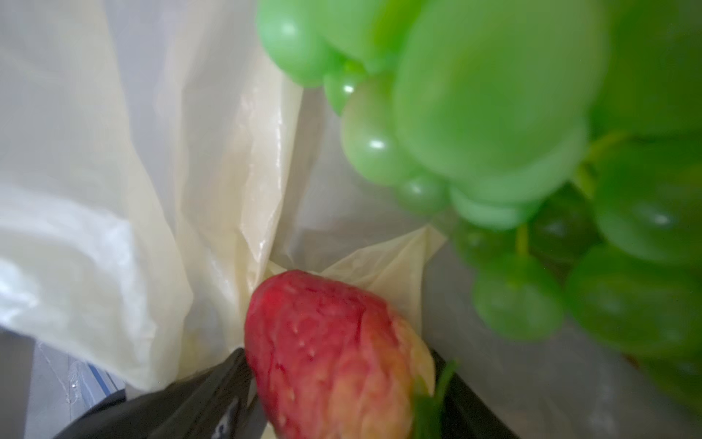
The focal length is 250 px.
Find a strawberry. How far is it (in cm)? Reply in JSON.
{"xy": [340, 360], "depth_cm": 6.7}
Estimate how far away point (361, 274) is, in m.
0.106
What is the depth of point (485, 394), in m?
0.088
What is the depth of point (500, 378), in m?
0.085
